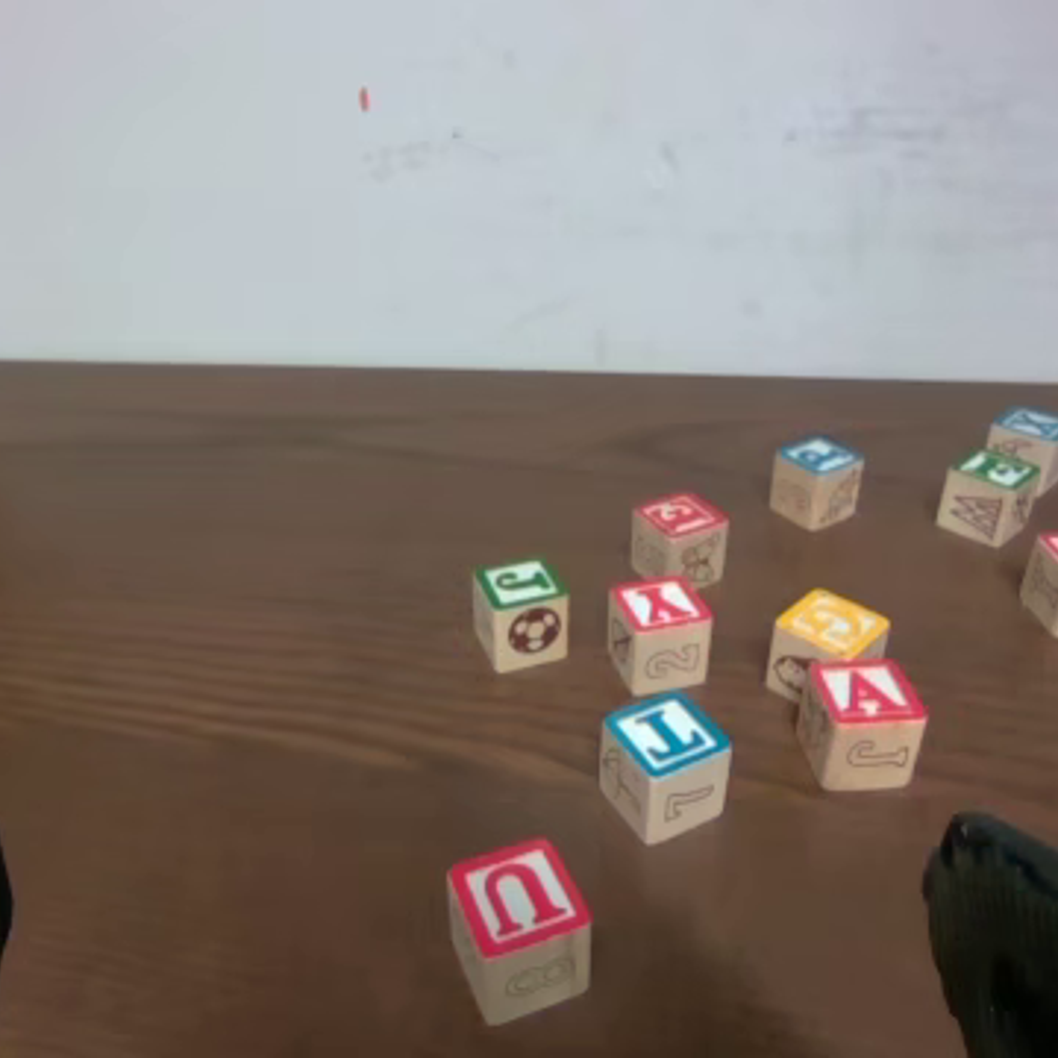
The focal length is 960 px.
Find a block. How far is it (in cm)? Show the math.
Pixel: (515, 900)
Opposite edges: (456, 951), (587, 907)
Span in the image = √((587 − 456)² + (951 − 907)²) = 138 px
Actual span ≈ 3.6 cm
Distance from the camera = focal length × actual span ÷ span in the image = 960 × 3.6 ÷ 138 = 25.0 cm
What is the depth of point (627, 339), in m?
0.60
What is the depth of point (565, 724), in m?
0.35
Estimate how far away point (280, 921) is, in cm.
28.1
